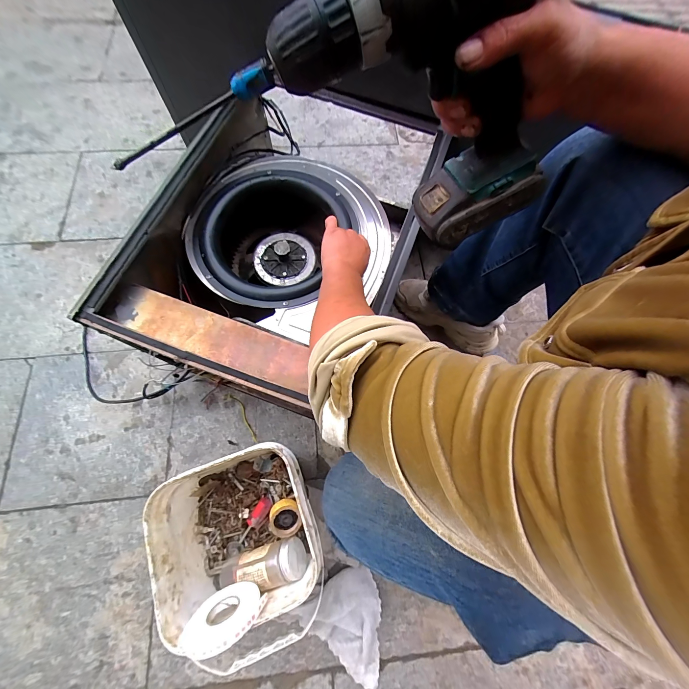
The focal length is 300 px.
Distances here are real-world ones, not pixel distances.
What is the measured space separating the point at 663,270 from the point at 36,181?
1368mm

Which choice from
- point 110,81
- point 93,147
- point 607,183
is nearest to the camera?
point 607,183

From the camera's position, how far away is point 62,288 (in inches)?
29.26

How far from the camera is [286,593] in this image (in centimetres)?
40.7

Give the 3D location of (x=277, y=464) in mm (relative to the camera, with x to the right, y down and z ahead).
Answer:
(-109, 194, 484)

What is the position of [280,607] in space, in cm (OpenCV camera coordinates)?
(-8.2, 33.4, 38.0)

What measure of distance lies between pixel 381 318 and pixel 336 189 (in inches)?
17.50

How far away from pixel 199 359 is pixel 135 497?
1.354ft

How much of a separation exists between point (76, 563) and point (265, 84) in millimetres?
814

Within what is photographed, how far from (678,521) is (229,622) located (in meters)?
0.474

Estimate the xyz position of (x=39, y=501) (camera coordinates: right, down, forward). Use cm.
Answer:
(-60.1, 30.9, 58.9)

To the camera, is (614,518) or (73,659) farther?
(73,659)

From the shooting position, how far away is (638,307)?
149 mm

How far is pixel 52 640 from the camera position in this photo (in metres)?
0.522

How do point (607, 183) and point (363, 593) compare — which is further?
point (363, 593)

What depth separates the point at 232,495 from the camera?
51.9 cm

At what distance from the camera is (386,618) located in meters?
0.533

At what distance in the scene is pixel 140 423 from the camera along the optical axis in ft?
2.087

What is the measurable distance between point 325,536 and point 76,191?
3.716 feet

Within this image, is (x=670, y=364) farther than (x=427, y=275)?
No

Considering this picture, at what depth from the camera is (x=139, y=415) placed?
64.1 centimetres

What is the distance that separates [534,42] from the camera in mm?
184

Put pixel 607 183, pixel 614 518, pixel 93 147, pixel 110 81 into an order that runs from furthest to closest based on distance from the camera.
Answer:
pixel 110 81 → pixel 93 147 → pixel 607 183 → pixel 614 518
